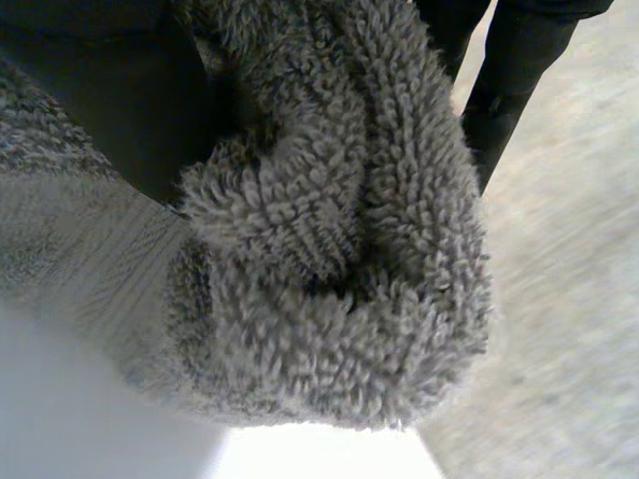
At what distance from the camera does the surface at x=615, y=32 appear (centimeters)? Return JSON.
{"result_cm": 62.9}

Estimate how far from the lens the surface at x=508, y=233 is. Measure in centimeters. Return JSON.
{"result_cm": 60.5}

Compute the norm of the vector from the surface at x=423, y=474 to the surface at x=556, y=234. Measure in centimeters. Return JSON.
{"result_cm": 35.4}

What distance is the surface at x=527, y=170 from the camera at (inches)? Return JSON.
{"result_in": 24.4}

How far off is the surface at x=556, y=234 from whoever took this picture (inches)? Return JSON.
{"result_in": 22.8}

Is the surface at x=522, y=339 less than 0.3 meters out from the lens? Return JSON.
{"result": false}

